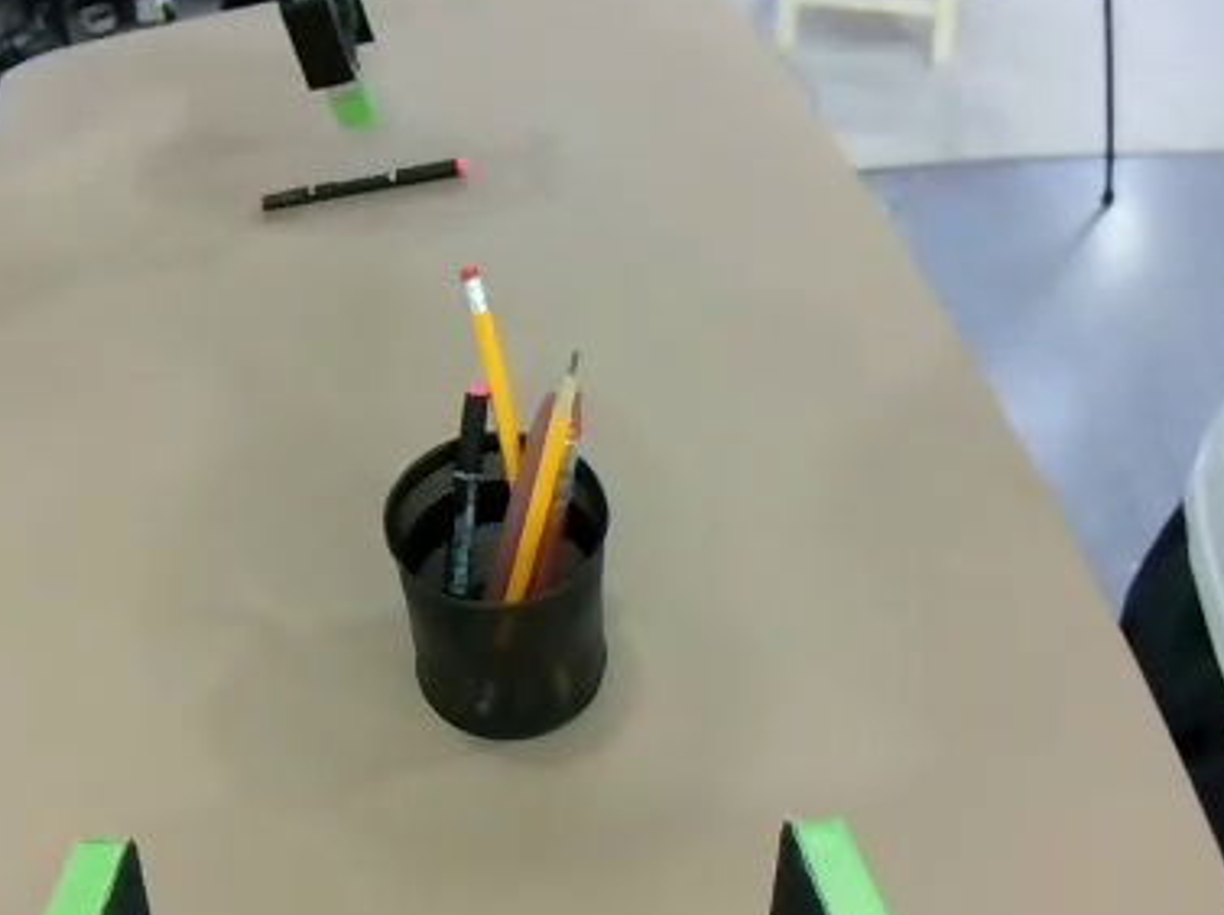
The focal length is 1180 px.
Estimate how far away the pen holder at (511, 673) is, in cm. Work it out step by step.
Physical size ≈ 12.0 cm
Edges: (496, 439), (496, 738)
Size in the image = 738 - 439 = 299 px
Depth = focal length × physical size / size in the image = 1180 × 12.0 / 299 = 47.4 cm
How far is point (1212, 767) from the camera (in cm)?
60.6
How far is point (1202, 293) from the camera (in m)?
1.952
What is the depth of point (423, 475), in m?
0.449
